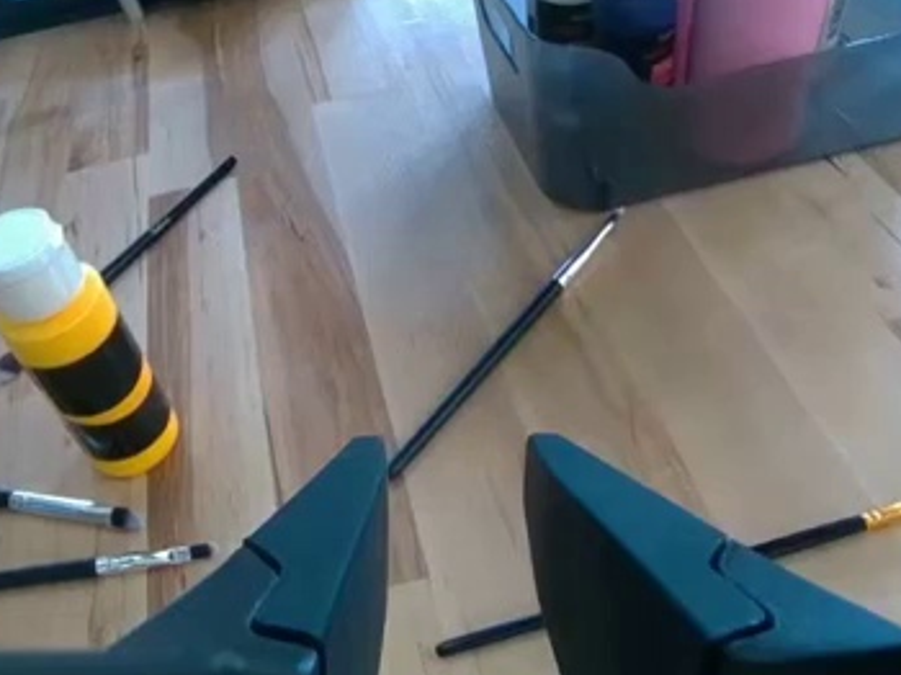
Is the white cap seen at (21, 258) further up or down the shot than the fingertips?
up
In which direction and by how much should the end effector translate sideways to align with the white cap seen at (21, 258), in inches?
left 4.4 inches
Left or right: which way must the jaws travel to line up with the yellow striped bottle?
left
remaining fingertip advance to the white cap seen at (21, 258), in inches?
4.9 inches
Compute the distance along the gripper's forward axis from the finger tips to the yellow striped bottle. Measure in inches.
5.2 inches
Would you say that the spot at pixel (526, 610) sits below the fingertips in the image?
yes
